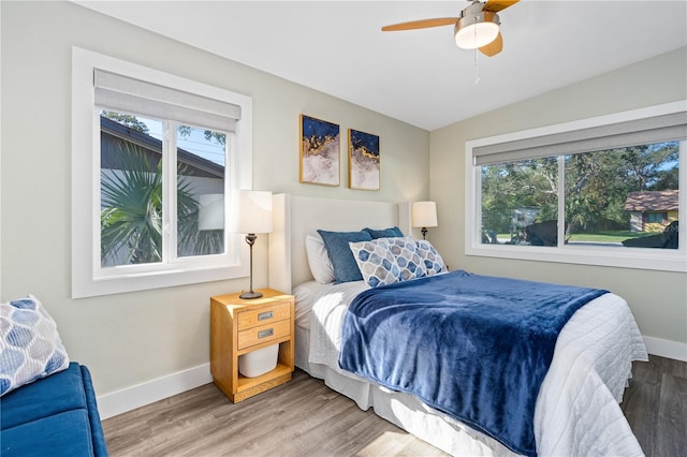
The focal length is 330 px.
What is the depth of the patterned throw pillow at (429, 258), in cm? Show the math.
Opposite edges: (424, 240), (438, 274)
Actual size ≈ 33.6 cm
Apparent size = √((438 − 424)² + (274 − 240)²) = 37 px
Distance = focal length × actual size / apparent size = 330 × 33.6 / 37 = 299.7 cm
